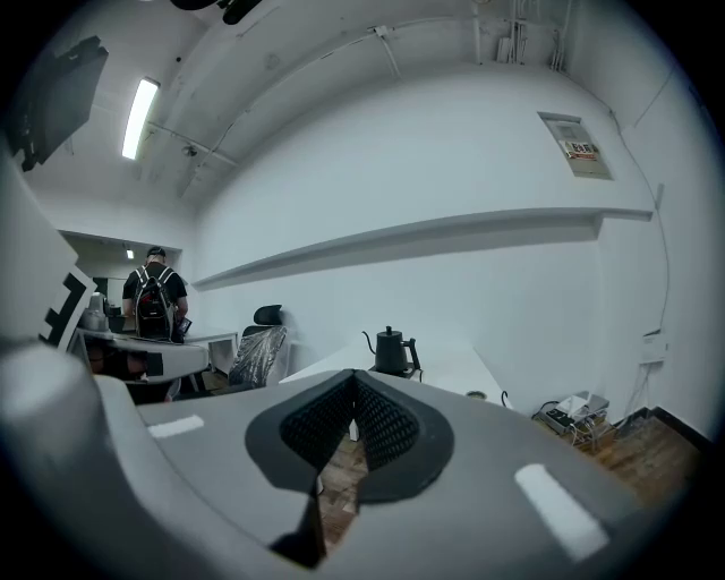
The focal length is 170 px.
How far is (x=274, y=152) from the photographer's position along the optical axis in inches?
55.29

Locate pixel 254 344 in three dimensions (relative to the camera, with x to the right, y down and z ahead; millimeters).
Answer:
(-835, 449, 1184)

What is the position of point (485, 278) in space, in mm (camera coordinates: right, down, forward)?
(695, -54, 832)

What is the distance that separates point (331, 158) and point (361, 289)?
100.2 centimetres

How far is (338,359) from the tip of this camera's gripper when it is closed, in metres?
0.863

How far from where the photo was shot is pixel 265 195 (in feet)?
4.551

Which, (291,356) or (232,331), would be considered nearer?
(291,356)

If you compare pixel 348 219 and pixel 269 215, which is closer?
pixel 348 219

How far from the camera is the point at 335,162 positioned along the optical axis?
1065 millimetres

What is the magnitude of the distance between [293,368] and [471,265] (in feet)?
5.092

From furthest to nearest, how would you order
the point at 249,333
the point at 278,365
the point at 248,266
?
1. the point at 248,266
2. the point at 249,333
3. the point at 278,365

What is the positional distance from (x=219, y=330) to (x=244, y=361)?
1.203 meters

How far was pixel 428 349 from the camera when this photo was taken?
928 mm

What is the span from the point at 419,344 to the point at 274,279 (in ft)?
4.341

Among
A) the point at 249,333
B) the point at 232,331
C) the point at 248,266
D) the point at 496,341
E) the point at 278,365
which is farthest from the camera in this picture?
the point at 232,331

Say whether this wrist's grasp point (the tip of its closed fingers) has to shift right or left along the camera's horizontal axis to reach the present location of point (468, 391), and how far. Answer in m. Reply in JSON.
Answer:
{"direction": "right", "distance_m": 0.362}

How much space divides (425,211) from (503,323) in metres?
0.754

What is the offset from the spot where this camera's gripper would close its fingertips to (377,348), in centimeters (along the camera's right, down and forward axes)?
(7.6, 19.4, 56.6)

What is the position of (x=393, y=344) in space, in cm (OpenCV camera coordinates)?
(12.7, 22.2, 63.8)

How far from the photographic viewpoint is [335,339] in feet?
3.941

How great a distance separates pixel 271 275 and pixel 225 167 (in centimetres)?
199.4

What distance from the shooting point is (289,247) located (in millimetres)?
1196

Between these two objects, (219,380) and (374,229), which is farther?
(219,380)

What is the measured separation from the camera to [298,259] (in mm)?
1366

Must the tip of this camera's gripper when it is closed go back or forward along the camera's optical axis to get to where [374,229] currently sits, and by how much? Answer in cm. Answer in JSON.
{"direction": "forward", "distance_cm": 82.7}

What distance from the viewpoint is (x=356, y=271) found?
115.1 centimetres

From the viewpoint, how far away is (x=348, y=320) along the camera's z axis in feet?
3.820
